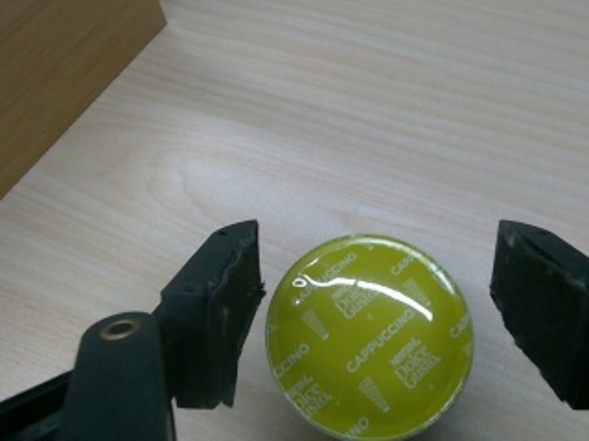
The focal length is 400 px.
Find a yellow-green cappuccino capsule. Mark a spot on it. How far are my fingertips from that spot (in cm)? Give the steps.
Where the fingertips would meet: at (373, 243), depth ≈ 11.2 cm
Yellow-green cappuccino capsule: at (370, 324), depth ≈ 8.5 cm
Ahead = object depth - fingertip depth = 8.5 - 11.2 = -2.7 cm
Right of the fingertips ≈ -0.3 cm
Down from the fingertips ≈ 1.6 cm
Total distance = √(ahead² + right² + down²) = √((-2.7)² + (-0.3)² + 1.6²) = 3.2 cm
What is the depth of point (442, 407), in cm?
9.3
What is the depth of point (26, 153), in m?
0.163
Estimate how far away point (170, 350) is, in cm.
6.7
